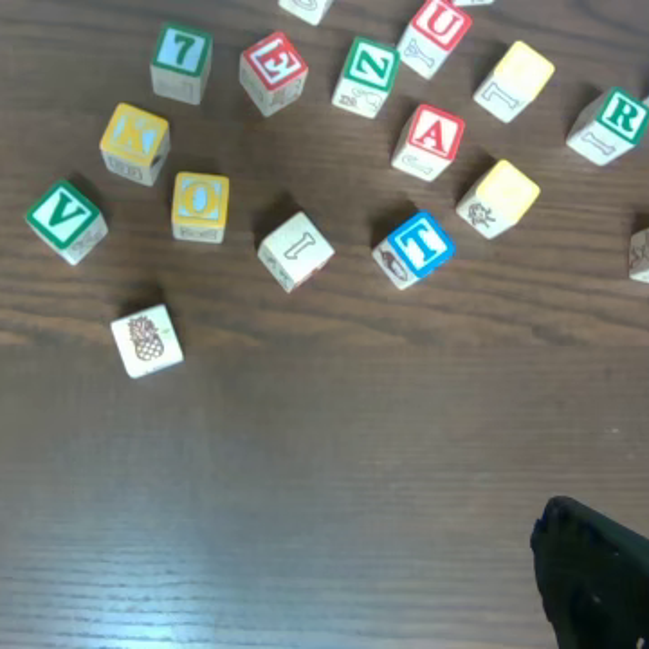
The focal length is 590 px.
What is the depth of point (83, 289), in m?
0.34
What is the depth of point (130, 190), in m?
0.35
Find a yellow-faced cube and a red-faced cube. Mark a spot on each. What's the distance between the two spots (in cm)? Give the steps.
Yellow-faced cube: at (137, 137), depth ≈ 32.7 cm
Red-faced cube: at (273, 65), depth ≈ 34.2 cm
Gap across the image ≈ 9.0 cm
Depth gap = 34.2 - 32.7 = 1.5 cm
Total distance = √(gap across the image² + depth gap²) = √(9.0² + 1.5²) = 9.1 cm
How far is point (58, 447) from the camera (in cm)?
32.6
